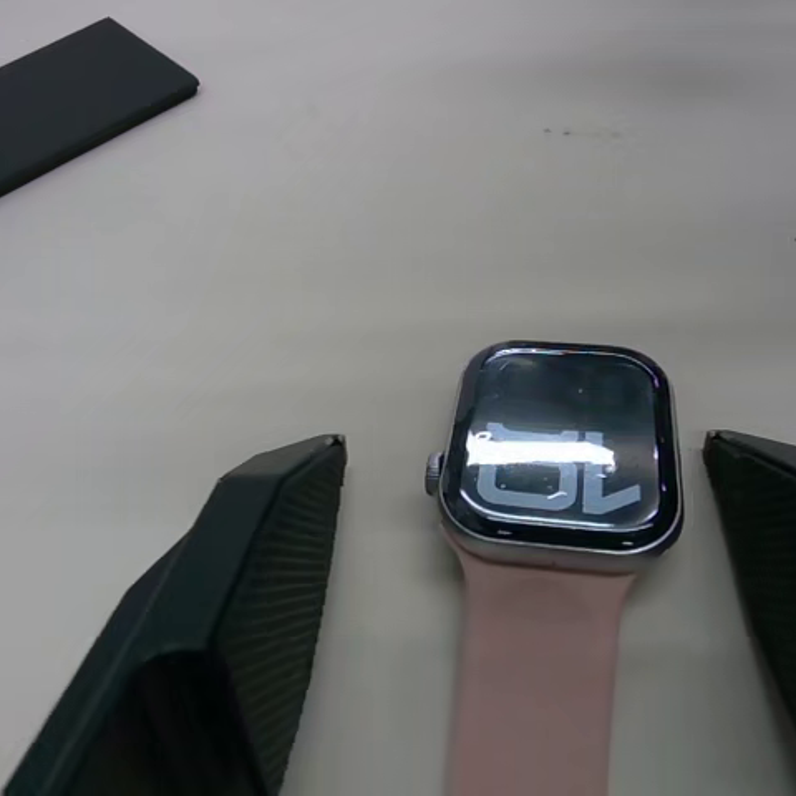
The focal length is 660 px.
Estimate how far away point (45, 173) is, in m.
0.156
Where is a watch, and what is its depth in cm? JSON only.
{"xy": [554, 481], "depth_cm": 8.5}
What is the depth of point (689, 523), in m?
0.090
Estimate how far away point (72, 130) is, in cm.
15.9
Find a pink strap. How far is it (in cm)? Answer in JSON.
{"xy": [536, 684], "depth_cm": 8.5}
